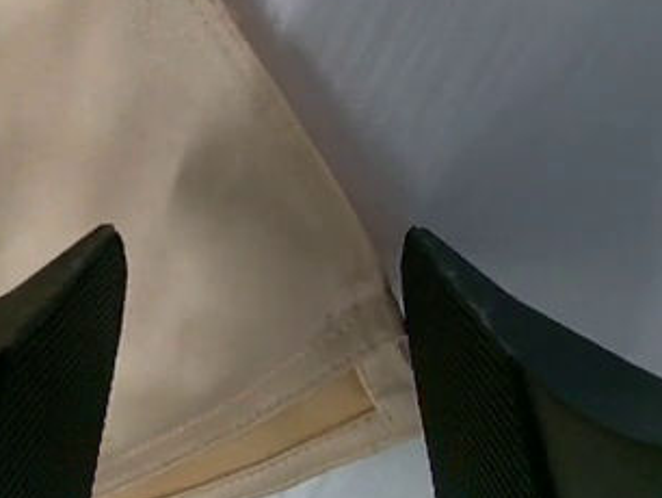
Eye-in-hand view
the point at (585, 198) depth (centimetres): 14.2
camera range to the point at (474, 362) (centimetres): 10.5
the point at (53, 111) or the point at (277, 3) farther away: point at (53, 111)
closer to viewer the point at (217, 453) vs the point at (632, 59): point at (632, 59)
